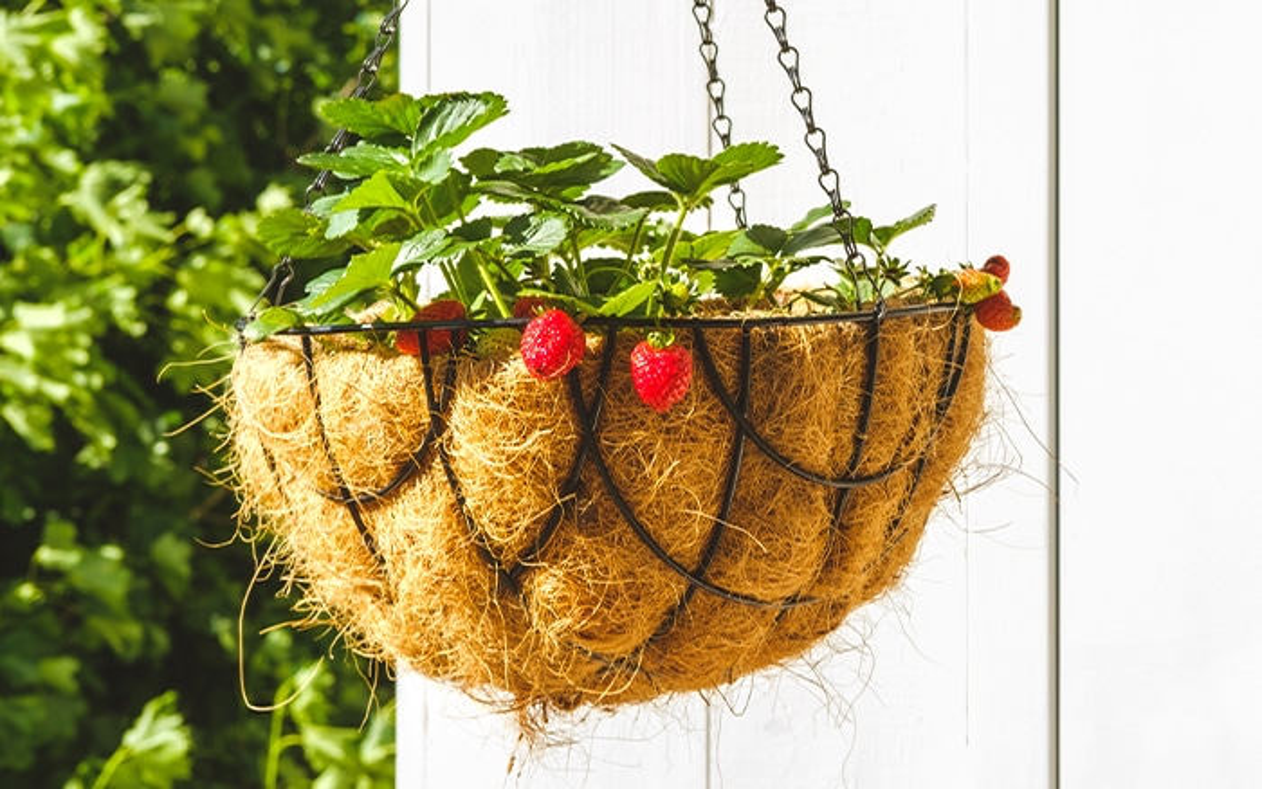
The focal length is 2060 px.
Question: Say how far the hanging basket at (606, 498) is from the strawberry plant at (547, 229). Say it as you would aloud.
Answer: Thirteen centimetres

Question: Say how far the green stem at (673, 240) is from the spot at pixel (866, 460). Say it as you would aloud.
Answer: Fourteen centimetres

Question: Say how far the wire basket frame at (621, 494) is from the spot at pixel (543, 604). Say it as you would aloud.
Answer: Six centimetres

